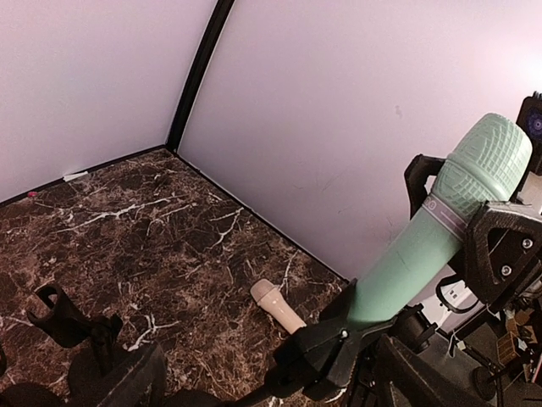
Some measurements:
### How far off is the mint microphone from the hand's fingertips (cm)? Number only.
13.2

